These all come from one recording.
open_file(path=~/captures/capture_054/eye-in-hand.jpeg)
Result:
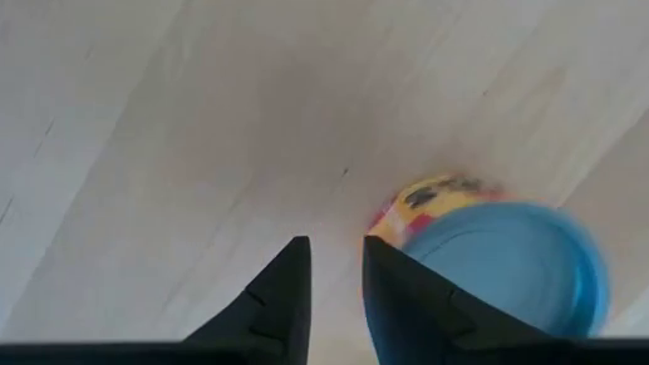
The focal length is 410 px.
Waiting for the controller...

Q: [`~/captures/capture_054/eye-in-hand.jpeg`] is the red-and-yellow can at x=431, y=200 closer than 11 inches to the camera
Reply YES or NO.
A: YES
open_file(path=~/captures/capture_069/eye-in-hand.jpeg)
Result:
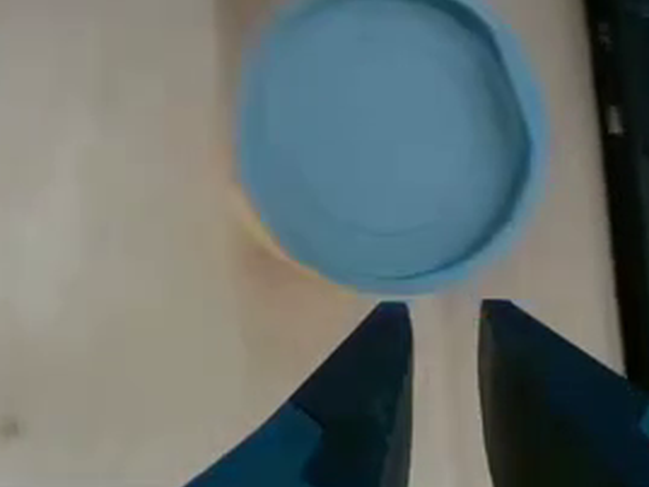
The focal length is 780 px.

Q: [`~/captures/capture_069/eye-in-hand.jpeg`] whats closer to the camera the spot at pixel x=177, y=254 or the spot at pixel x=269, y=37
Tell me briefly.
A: It looks like the spot at pixel x=269, y=37 is nearer.
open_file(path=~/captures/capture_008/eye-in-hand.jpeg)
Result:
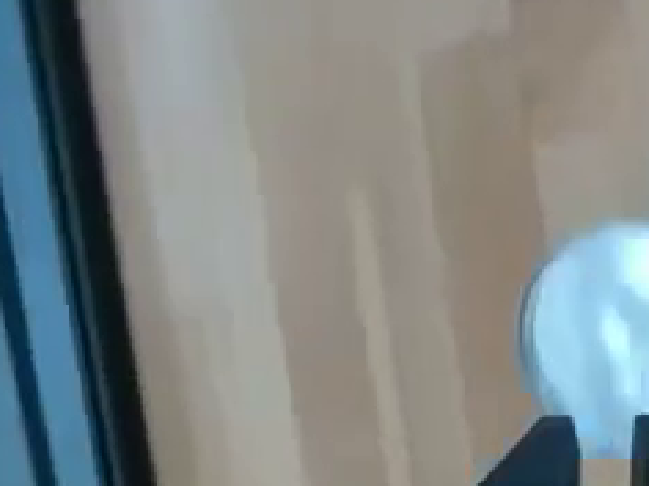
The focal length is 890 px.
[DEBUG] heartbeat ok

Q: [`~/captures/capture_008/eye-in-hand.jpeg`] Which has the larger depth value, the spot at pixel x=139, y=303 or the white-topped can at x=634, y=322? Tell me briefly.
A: The spot at pixel x=139, y=303 is more distant.
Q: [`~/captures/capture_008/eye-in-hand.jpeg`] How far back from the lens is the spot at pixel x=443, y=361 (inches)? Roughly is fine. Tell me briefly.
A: The spot at pixel x=443, y=361 sits about 15 inches away.
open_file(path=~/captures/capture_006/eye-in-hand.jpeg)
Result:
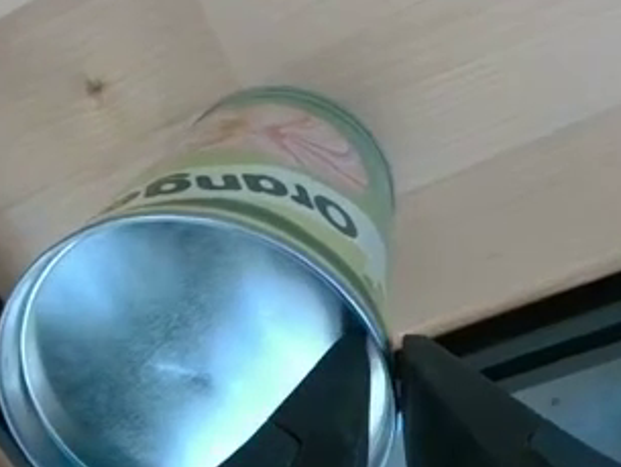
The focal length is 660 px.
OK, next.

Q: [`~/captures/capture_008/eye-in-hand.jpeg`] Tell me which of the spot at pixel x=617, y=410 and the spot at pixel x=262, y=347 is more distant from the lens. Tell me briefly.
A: It would be the spot at pixel x=262, y=347.
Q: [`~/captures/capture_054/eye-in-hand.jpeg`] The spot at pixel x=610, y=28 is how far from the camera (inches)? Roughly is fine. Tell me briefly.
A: It's roughly 5 inches from the lens.
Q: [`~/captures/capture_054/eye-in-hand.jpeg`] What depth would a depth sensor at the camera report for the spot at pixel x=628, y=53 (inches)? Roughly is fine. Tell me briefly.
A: 5 inches, roughly.
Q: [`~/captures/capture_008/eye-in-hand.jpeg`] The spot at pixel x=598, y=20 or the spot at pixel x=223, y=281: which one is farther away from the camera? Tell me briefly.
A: That would be the spot at pixel x=223, y=281.
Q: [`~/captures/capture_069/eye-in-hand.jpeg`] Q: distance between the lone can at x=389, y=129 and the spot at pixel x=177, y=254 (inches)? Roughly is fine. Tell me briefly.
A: About 2 inches, straight-line.
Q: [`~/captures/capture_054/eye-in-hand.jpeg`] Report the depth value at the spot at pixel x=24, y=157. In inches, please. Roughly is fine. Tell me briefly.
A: Looks like 5 inches.
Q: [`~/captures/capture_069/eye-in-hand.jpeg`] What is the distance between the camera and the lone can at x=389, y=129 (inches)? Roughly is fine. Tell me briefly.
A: 6 inches from the camera.
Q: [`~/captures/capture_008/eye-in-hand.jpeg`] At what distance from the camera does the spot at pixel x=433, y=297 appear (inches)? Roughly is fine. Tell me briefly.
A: It's about 15 inches away.
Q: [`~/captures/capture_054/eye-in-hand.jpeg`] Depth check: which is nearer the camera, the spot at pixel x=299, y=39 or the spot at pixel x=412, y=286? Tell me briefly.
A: The spot at pixel x=412, y=286, I think.
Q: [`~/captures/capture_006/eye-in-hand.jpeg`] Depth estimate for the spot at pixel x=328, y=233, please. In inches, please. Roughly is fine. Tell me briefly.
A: Close to 4 inches.
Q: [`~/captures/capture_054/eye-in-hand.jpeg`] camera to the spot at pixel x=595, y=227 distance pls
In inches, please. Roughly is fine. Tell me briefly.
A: I'd say 6 inches.
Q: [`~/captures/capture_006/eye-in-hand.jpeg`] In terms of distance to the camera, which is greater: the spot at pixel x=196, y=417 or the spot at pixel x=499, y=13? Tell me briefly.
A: I think the spot at pixel x=499, y=13.
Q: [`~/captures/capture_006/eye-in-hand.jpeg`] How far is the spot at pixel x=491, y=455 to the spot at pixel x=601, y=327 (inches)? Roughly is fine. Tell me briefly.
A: Looks like 6 inches.
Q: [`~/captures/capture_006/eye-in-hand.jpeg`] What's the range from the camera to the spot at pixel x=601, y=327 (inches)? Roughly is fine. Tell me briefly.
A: Estimated at 8 inches.
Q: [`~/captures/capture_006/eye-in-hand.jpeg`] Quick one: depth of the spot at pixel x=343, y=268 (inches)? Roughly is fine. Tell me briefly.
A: The spot at pixel x=343, y=268 sits about 4 inches away.
